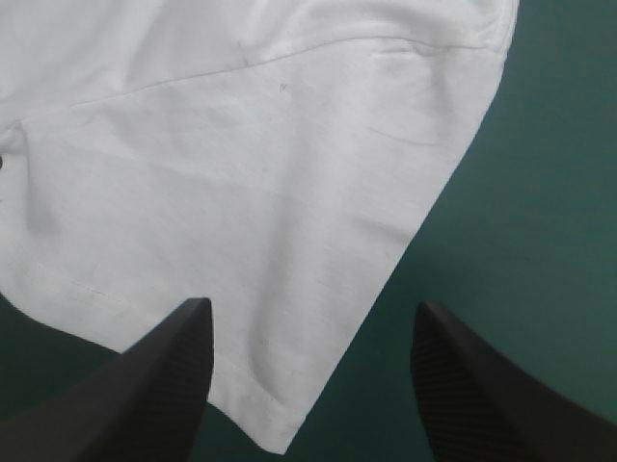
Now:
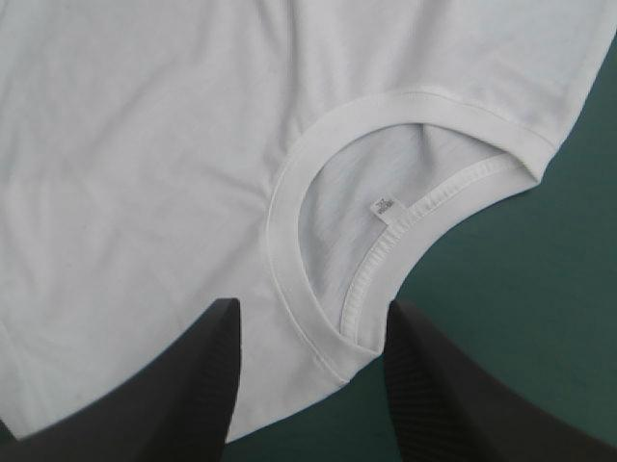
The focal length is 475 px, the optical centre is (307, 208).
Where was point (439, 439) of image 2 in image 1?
on the gripper
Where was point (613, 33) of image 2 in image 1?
out of view
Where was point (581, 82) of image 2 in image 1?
out of view
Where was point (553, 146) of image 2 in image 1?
out of view
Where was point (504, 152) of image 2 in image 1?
out of view
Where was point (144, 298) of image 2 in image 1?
out of view
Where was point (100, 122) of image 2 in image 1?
out of view
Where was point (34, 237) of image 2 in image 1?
out of view
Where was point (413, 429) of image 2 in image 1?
on the gripper
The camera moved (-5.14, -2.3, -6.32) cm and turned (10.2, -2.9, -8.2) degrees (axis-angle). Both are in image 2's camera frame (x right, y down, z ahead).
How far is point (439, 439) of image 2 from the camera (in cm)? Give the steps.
Match in image 1: it moves with the camera, so can't triangulate
Estimated depth: about 7.9 cm
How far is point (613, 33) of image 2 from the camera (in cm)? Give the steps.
Match in image 1: out of view, so can't triangulate
Estimated depth: about 28.8 cm
